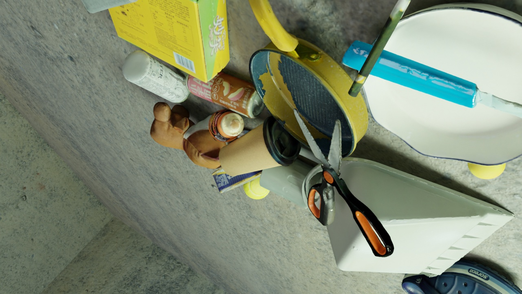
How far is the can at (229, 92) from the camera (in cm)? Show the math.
Edge pixels: (186, 76), (263, 108)
Physical size ≈ 15.1 cm
Size in the image = √((263 - 186)² + (108 - 76)²) = 83 px
Focal length ≈ 370 px
Distance from the camera = focal length · physical size / size in the image = 370 · 15.1 / 83 = 67.3 cm
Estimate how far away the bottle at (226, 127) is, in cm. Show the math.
Edge pixels: (208, 125), (244, 125)
Physical size ≈ 6.7 cm
Size in the image = 244 - 208 = 36 px
Distance from the camera = focal length · physical size / size in the image = 370 · 6.7 / 36 = 68.9 cm
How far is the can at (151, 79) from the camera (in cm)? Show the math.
Edge pixels: (124, 60), (189, 93)
Physical size ≈ 13.8 cm
Size in the image = √((189 - 124)² + (93 - 60)²) = 73 px
Distance from the camera = focal length · physical size / size in the image = 370 · 13.8 / 73 = 69.9 cm
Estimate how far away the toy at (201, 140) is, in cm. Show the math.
Edge pixels: (154, 106), (225, 145)
Physical size ≈ 18.0 cm
Size in the image = √((225 - 154)² + (145 - 106)²) = 81 px
Distance from the camera = focal length · physical size / size in the image = 370 · 18.0 / 81 = 82.2 cm
